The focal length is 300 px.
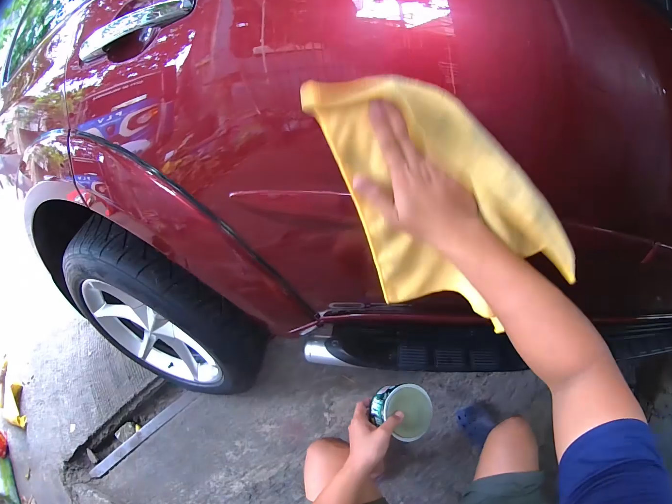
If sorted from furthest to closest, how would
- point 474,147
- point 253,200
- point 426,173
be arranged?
point 253,200 > point 426,173 > point 474,147

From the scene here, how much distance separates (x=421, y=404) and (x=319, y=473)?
0.805 feet

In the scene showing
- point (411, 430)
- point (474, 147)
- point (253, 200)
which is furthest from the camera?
point (411, 430)

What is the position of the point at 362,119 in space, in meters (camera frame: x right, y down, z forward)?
(0.025, -0.146, 0.305)

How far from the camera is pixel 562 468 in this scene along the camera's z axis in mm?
163

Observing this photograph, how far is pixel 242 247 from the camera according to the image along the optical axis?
0.47 metres

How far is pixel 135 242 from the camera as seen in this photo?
0.56 metres

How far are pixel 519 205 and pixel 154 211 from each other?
0.79m

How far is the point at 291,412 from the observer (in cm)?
97.2

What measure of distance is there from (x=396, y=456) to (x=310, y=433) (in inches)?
12.35

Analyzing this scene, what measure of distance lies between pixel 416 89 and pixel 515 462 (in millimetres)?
673

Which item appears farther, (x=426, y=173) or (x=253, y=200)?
(x=253, y=200)

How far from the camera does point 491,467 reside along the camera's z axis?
17.07 inches

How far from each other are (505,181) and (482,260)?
90 mm

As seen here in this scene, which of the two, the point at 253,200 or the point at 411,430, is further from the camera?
the point at 411,430

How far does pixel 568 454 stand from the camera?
0.16 metres

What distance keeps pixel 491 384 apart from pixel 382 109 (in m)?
1.13

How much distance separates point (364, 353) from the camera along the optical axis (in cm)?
73.2

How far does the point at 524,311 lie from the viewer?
0.26 m

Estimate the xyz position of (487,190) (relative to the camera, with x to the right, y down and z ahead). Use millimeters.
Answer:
(149, -64, 266)

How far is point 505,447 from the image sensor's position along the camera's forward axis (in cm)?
45.5

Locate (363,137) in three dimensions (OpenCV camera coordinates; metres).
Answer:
(0.028, -0.128, 0.316)
